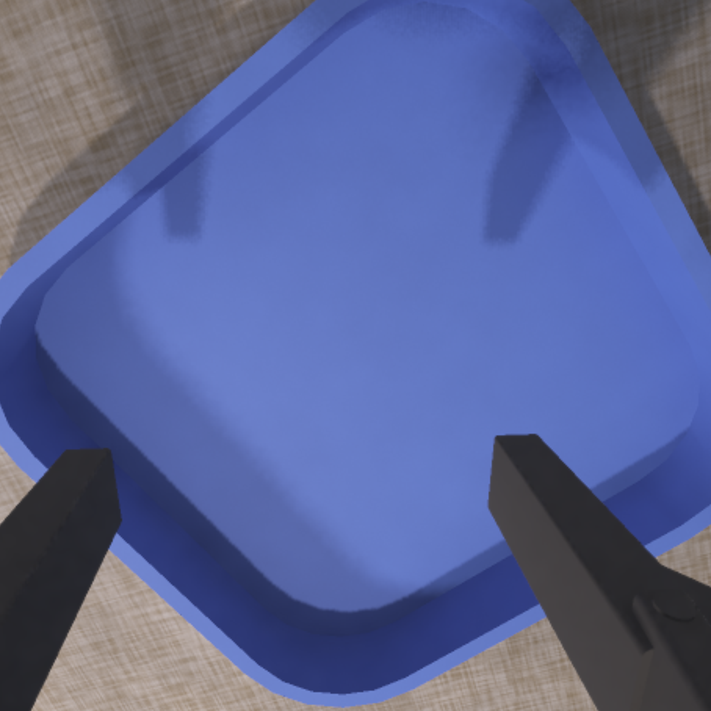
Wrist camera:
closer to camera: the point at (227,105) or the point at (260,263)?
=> Between the point at (227,105) and the point at (260,263), the lens is nearest to the point at (227,105).
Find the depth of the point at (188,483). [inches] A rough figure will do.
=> The point at (188,483) appears at a camera distance of 8 inches.
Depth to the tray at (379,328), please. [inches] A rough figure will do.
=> The tray at (379,328) appears at a camera distance of 7 inches.
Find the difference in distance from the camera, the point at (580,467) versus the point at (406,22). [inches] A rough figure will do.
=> The depth offset of the point at (580,467) relative to the point at (406,22) is 2 inches.
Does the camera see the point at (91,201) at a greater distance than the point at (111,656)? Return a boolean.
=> False
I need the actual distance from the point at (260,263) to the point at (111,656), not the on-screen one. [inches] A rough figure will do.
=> The real-world distance between the point at (260,263) and the point at (111,656) is approximately 7 inches.
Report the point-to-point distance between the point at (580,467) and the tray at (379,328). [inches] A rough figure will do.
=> The distance separating the point at (580,467) and the tray at (379,328) is roughly 4 inches.
